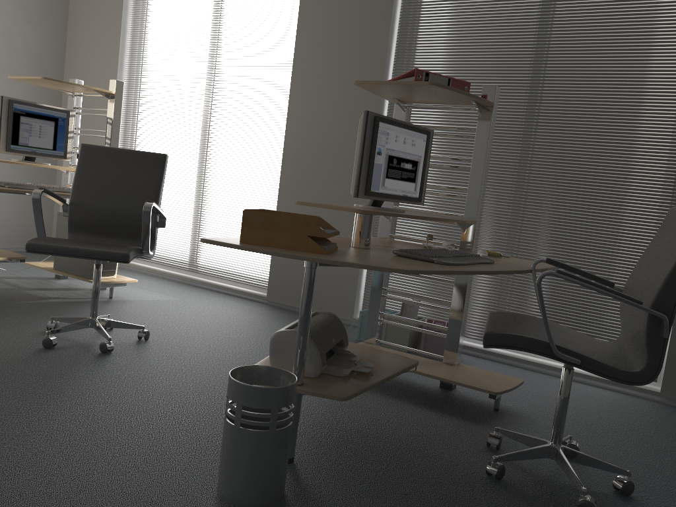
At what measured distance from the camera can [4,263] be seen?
5012 mm

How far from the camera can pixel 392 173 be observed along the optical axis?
2.68 metres

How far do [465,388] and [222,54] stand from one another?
11.2ft

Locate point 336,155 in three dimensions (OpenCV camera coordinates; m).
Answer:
(-0.01, -0.73, 4.33)

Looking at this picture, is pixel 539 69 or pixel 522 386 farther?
pixel 539 69

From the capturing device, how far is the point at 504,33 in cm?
376

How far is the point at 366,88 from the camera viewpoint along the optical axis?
9.30 ft

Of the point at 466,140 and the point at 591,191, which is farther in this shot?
the point at 466,140

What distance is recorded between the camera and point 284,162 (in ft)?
15.0

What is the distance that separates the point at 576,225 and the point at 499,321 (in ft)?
5.58

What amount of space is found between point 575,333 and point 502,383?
63 cm

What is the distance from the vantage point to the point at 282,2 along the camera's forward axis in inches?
183

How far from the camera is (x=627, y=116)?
3423mm

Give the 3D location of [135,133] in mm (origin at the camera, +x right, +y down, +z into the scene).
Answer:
(-1954, -1164, 5654)

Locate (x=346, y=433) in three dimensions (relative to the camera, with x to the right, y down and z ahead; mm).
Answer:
(33, 718, 2335)

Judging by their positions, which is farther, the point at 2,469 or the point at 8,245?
the point at 8,245

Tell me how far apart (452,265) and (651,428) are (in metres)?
1.54

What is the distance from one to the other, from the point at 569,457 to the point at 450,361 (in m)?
0.94

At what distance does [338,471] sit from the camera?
2.01 meters

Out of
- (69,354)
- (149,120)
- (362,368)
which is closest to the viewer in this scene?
(362,368)

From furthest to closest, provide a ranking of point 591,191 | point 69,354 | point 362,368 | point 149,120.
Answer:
point 149,120 > point 591,191 > point 69,354 > point 362,368

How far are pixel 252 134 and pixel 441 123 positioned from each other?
1.72 m

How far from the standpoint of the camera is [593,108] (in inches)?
138
